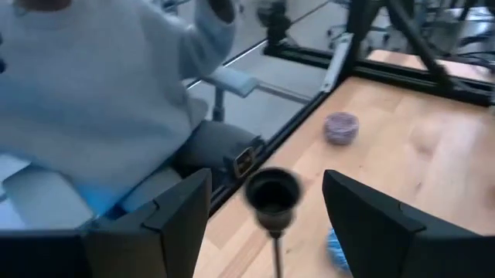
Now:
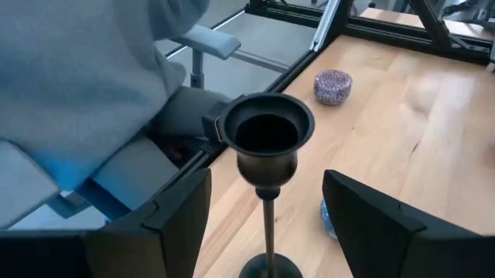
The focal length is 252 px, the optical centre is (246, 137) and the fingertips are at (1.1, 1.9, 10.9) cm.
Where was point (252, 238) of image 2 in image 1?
[264, 269]
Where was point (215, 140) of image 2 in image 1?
[233, 175]
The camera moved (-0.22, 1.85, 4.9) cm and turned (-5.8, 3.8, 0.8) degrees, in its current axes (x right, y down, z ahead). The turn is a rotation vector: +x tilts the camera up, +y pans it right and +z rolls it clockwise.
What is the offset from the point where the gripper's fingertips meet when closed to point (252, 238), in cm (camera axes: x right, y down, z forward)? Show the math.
In image 1: (264, 269)
Lens distortion: small
Without the rotation = (264, 269) rotated by (5.8, -3.8, -0.8) degrees = (248, 238)
Disparity in x = 248 - 252 = -4 px, too small to triangulate
Depth by eye ~ 28.7 cm
Right of the camera = (x - centre x) * depth / focal length = (252 - 246) * 28.7 / 252 = 0.7 cm
Down from the camera = (y - centre y) * depth / focal length = (238 - 137) * 28.7 / 252 = 11.5 cm
From the fingertips = (right, down, depth) - fingertips = (0.7, 11.5, 28.7) - (1.1, 1.9, 10.9) = (-0.4, 9.6, 17.8) cm
Would closing now pinch that exact spot? no
